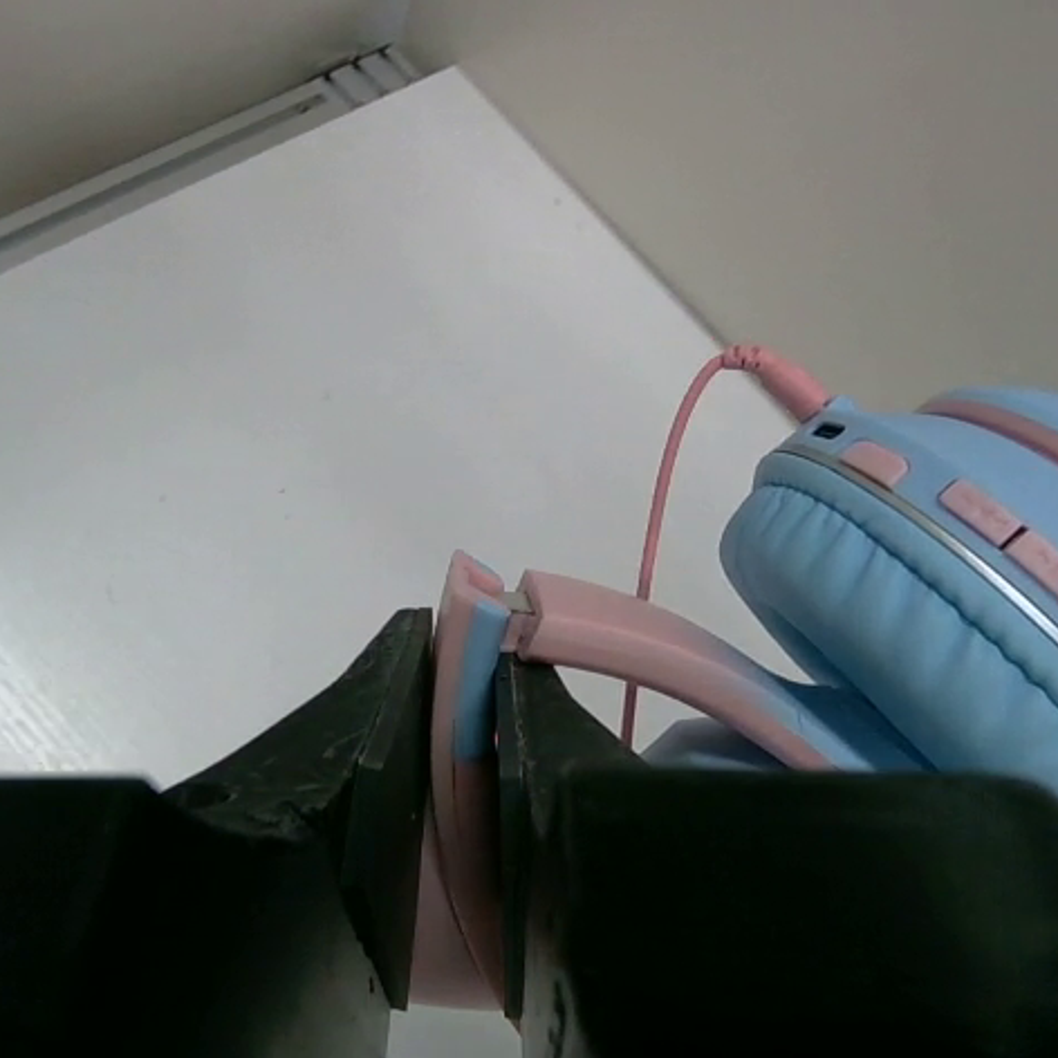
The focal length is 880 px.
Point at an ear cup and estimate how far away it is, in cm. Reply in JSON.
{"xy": [850, 583], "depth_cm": 11.7}
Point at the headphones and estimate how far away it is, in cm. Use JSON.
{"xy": [985, 565], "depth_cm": 10.9}
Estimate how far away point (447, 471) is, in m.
0.529
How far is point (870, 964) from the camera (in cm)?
3.0
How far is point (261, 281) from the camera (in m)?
0.527
